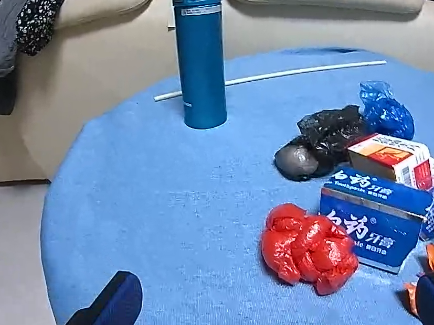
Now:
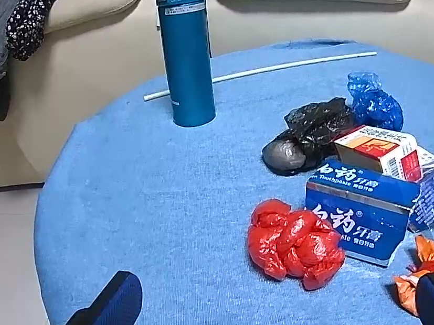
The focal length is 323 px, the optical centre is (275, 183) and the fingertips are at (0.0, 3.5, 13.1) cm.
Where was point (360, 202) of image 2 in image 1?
[374, 209]
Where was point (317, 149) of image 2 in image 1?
[330, 155]
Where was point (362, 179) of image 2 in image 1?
[376, 186]
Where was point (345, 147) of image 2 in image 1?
[359, 154]
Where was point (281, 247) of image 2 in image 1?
[296, 251]
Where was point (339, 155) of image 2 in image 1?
[352, 162]
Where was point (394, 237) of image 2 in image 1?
[407, 244]
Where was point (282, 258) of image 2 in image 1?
[296, 262]
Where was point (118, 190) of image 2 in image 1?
[127, 190]
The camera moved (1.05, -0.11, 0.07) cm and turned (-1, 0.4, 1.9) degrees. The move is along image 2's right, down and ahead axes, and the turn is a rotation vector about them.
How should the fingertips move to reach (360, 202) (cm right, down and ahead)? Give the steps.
Match in image 1: (374, 209)
Lens distortion: too large to triangulate
Depth ≈ 24.4 cm
Right of the camera ≈ 6.6 cm
Down from the camera ≈ 1.5 cm
From the fingertips = (right, down, depth) − fingertips = (6.6, 1.5, 24.4) − (0.0, 3.5, 13.1) = (6.6, -2.0, 11.3) cm
Between the fingers? no
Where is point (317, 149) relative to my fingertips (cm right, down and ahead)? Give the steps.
Match in image 1: (330, 155)
Lens distortion: small
With the camera's turn undone = (330, 155) rotated by (1, -0.4, -1.9) degrees = (327, 148)
Parallax in x = 327 − 317 = 10 px
Pixels from centre = 327 − 275 = 52 px
Depth = (focal length × move right − pixels from centre × move ahead) ÷ parallax = (323 × 1.05 − 52 × 0.07) ÷ 10 = (339.15 − 3.64) ÷ 10 = 335.51 ÷ 10 = 33.6 cm
Right of the camera = (x − centre x) × depth ÷ focal length = (317 − 275) × 33.6 ÷ 323 = 4.4 cm
Down from the camera = (y − centre y) × depth ÷ focal length = (149 − 183) × 33.6 ÷ 323 = -3.5 cm
From the fingertips = (right, down, depth) − fingertips = (4.4, -3.5, 33.6) − (0.0, 3.5, 13.1) = (4.4, -7.0, 20.5) cm
Between the fingers? no
